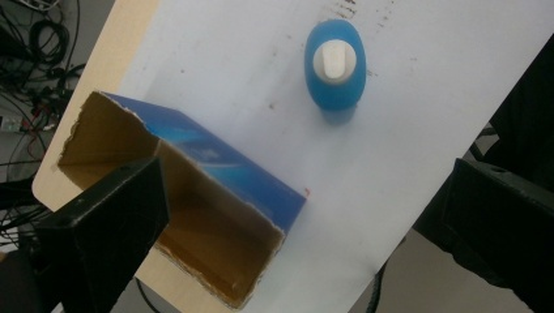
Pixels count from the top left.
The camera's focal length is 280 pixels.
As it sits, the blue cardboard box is 16.5 centimeters tall.
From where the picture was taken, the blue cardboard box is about 43.3 centimeters away.
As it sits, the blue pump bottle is 19.8 centimeters tall.
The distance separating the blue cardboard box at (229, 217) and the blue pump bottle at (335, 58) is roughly 30.1 centimeters.
